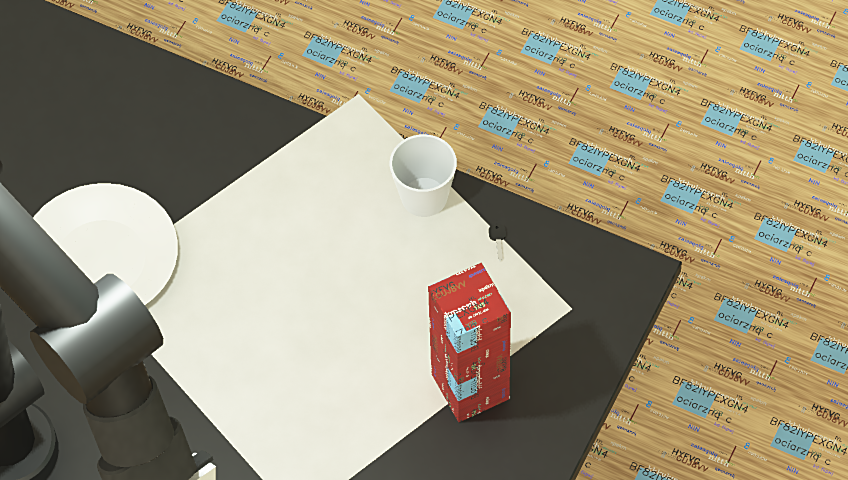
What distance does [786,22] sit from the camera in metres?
4.14

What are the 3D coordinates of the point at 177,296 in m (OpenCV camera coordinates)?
(-0.298, 0.068, 3.167)

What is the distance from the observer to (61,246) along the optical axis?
3.20 m

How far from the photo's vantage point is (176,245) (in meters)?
3.18

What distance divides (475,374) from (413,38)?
48.90 inches

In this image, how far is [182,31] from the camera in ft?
13.62

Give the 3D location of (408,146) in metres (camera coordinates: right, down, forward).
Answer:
(-0.019, -0.114, 3.186)

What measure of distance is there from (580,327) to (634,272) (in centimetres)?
10.1

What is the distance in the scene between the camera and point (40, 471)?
3.02m

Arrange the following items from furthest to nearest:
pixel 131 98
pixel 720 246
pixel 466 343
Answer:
pixel 720 246, pixel 131 98, pixel 466 343

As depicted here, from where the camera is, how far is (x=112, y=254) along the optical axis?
319.3 centimetres

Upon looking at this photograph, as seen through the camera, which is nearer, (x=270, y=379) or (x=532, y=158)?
(x=270, y=379)

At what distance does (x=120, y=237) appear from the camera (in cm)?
320.5

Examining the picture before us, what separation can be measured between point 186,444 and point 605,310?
29.13 inches

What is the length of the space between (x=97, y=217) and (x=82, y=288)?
786 mm

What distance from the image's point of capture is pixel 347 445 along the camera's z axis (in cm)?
306.3

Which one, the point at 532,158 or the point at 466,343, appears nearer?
the point at 466,343
